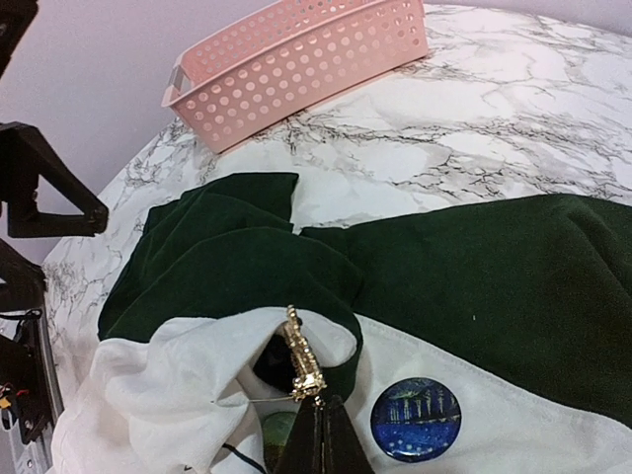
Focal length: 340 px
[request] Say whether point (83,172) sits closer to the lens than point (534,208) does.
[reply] nope
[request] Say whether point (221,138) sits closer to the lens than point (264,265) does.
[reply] nope
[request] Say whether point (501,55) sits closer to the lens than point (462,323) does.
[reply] nope
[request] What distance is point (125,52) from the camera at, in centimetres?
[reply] I'd say 41.2 cm.
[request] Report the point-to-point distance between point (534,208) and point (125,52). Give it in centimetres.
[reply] I get 55.7 cm.
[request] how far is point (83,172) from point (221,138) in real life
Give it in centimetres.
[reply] Best guess: 28.2 cm.
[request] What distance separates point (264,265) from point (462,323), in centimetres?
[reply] Estimated: 10.6 cm.
